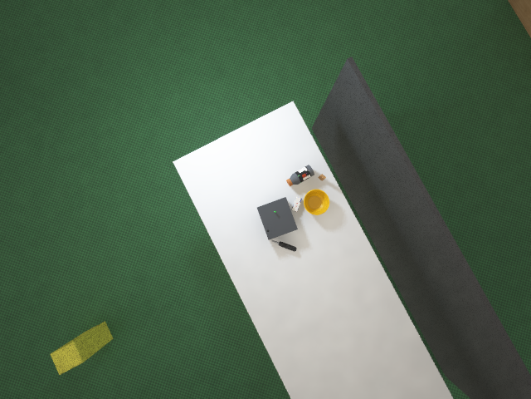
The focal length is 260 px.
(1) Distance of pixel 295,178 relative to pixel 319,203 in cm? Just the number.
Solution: 14.6
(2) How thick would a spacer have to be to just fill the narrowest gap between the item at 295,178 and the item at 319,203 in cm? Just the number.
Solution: 4.8
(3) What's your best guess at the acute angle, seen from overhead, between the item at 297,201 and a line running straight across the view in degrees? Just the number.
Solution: 69
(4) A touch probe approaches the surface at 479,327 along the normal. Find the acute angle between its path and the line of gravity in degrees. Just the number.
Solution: 90
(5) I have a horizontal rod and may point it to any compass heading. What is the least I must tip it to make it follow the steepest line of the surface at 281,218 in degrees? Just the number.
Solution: 0
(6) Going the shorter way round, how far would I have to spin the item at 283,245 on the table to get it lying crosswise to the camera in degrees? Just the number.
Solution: 20
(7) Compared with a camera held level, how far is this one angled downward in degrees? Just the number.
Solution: 86
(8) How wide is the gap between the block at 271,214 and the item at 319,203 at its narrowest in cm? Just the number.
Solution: 5.5
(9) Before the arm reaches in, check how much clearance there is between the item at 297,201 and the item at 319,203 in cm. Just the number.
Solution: 1.2
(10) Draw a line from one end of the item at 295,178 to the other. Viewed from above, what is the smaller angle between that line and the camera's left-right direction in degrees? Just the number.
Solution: 30
